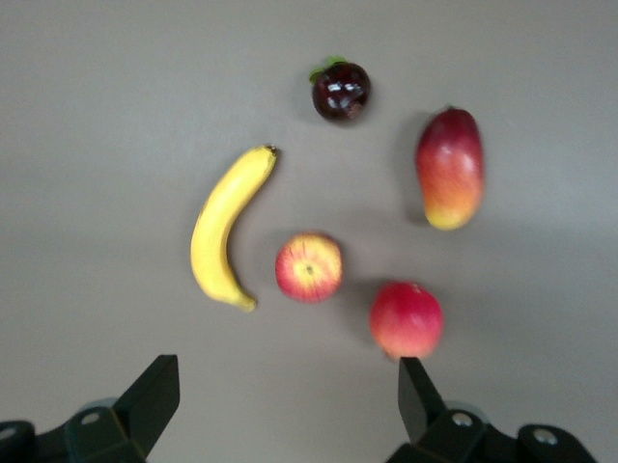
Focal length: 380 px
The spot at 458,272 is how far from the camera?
43.4 cm, roughly.
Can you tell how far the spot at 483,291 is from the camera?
About 43.4 cm.
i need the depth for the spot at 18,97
That's 44.3 cm.
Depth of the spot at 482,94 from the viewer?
That's 40.3 cm.
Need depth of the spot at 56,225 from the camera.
46.3 cm from the camera.
